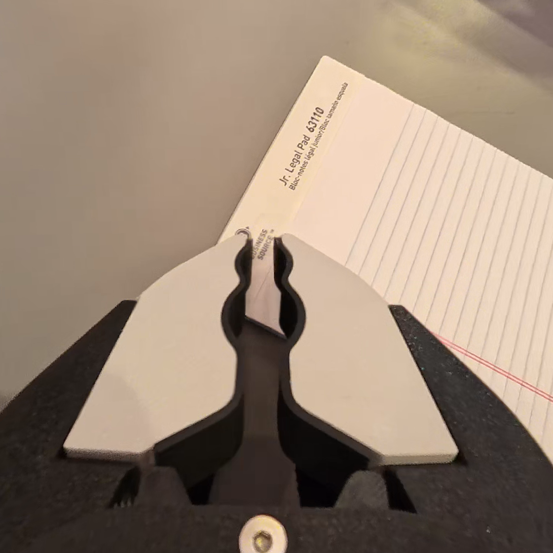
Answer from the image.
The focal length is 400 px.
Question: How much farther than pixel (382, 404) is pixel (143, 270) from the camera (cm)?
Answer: 7.1 cm

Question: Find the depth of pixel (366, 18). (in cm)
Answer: 19.9 cm

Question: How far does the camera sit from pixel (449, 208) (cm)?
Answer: 17.8 cm

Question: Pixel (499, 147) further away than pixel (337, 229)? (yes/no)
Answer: yes

